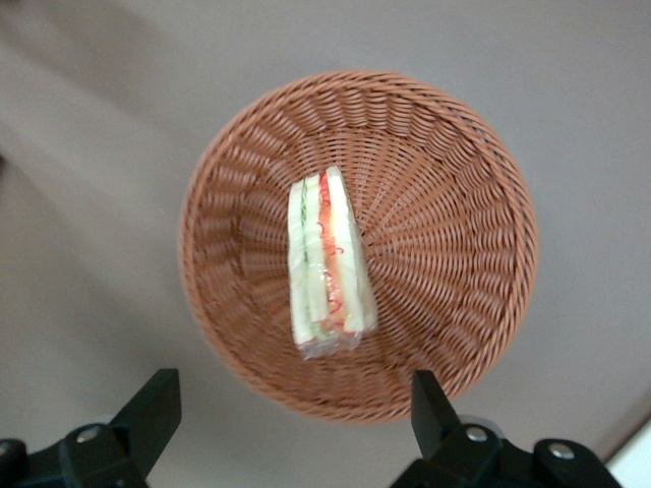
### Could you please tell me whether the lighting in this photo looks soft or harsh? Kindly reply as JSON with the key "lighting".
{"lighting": "soft"}

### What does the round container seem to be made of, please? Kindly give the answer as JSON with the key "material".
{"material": "woven wicker or a wicker-like material"}

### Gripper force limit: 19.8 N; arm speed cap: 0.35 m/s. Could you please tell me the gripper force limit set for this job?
The gripper force limit is 19.8 N.

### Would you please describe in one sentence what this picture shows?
A wrapped sandwich lies in a round, brown woven basket on a pale surface, with two black gripper fingers visible at the bottom edge.

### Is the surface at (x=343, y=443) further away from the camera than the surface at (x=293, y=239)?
Yes.

